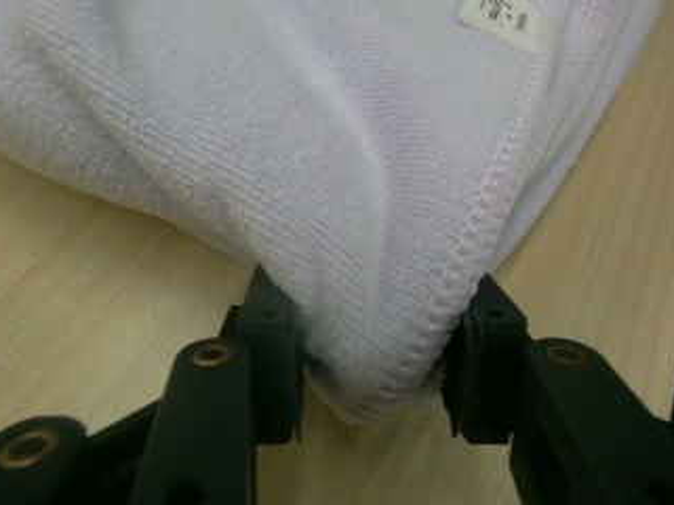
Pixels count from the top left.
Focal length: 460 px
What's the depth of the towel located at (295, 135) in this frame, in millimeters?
93
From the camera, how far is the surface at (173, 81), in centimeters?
9.2
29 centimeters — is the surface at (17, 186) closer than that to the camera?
yes
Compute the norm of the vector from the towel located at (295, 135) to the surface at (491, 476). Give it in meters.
0.088
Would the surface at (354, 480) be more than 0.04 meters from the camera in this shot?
yes
